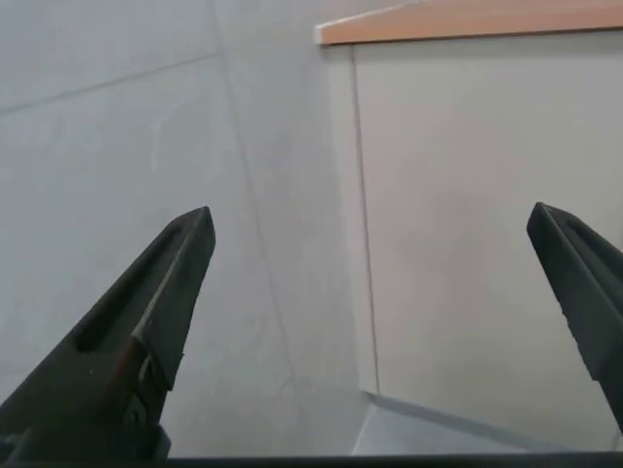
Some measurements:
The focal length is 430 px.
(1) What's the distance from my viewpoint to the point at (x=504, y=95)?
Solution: Roughly 46 cm
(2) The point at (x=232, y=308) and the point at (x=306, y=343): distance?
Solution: Roughly 17 cm
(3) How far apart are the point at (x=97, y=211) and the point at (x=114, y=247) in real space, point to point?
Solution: Roughly 3 cm
